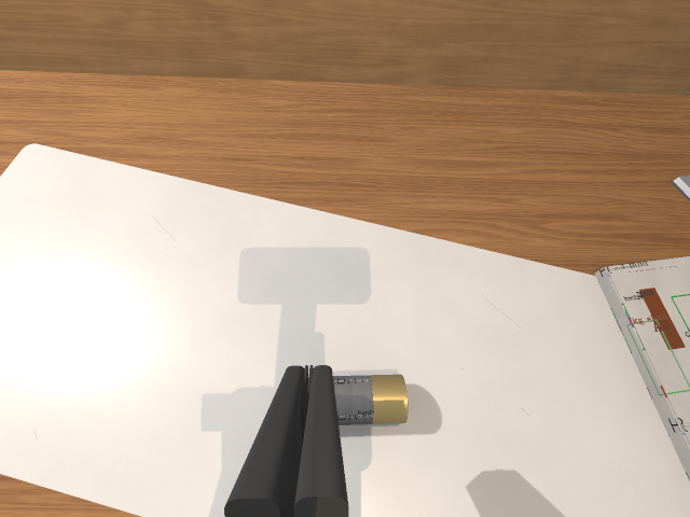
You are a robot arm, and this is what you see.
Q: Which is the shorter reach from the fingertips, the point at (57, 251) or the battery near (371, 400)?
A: battery near (371, 400)
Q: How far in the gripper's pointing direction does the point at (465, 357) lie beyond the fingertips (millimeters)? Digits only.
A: 90
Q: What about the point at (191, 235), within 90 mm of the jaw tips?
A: no
